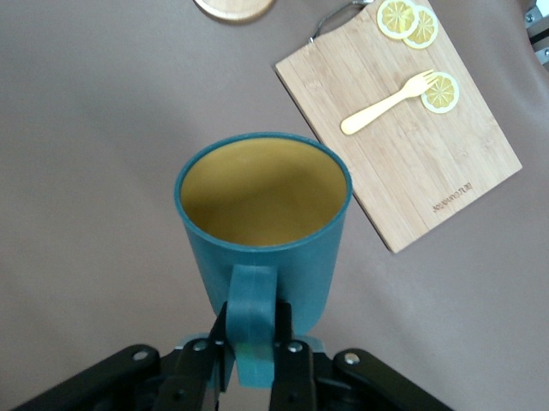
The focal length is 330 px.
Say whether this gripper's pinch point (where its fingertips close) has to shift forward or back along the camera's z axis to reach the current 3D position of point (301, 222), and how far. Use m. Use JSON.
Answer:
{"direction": "forward", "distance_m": 0.048}

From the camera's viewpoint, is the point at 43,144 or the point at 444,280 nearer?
the point at 43,144

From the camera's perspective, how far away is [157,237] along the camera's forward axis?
0.491 m

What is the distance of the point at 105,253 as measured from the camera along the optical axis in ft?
1.598

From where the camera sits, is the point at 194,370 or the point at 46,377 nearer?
the point at 194,370

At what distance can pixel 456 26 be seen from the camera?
486mm

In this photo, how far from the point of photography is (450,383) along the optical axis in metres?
0.539

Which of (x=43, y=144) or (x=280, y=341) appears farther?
(x=43, y=144)

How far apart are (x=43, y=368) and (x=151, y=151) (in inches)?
14.27

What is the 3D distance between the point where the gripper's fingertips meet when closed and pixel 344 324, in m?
0.392

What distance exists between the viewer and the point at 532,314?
1.766 ft

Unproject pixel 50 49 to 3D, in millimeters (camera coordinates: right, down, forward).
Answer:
(-318, -224, 462)

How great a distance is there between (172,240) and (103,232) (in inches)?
3.98

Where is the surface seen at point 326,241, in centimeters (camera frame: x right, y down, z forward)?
(2.0, 1.3, 13.7)

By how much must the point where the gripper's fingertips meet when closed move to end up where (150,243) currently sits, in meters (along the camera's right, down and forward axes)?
(-0.177, -0.011, 0.326)

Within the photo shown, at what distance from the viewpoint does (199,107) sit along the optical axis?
0.481 meters

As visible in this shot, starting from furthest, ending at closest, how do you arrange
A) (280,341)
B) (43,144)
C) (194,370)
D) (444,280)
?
(444,280)
(43,144)
(280,341)
(194,370)

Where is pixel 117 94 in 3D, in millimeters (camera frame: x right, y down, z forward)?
(-229, -164, 472)

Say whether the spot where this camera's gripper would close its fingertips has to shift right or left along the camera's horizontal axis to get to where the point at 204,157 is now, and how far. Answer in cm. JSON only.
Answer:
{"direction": "left", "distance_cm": 2.6}

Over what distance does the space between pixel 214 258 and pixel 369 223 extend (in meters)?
0.410

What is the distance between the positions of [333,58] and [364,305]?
14.69 inches

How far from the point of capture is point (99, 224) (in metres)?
0.483

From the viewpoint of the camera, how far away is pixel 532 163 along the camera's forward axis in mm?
513

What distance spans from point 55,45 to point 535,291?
819mm

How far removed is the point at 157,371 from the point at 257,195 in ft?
0.379

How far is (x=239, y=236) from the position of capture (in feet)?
0.702

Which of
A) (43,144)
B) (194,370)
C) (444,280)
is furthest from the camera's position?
(444,280)
